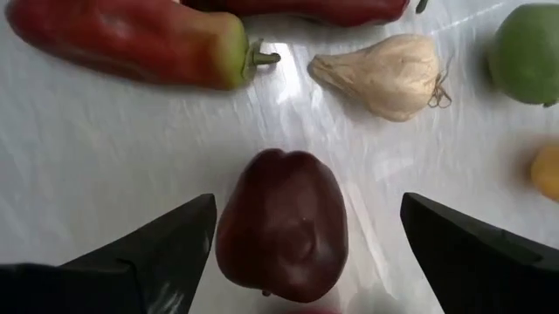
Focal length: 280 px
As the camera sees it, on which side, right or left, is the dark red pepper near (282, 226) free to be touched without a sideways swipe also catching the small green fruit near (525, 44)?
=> left
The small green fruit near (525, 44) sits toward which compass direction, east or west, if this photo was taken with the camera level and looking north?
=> east
